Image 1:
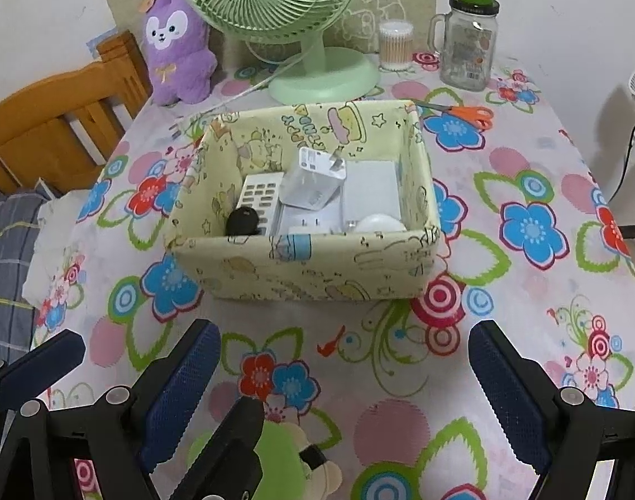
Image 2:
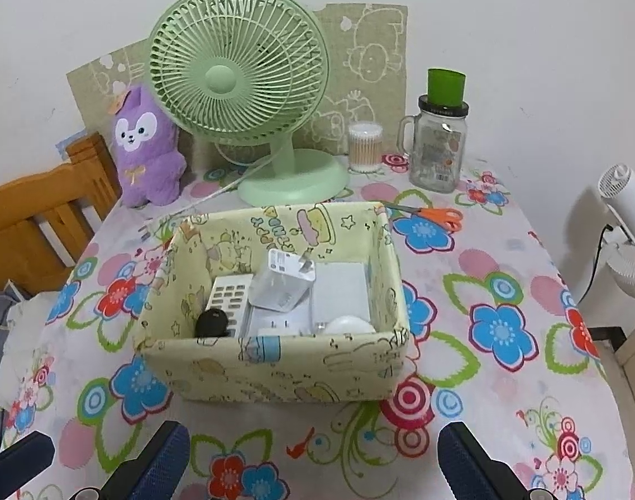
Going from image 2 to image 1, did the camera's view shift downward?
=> Yes.
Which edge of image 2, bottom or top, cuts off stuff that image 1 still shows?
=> Bottom.
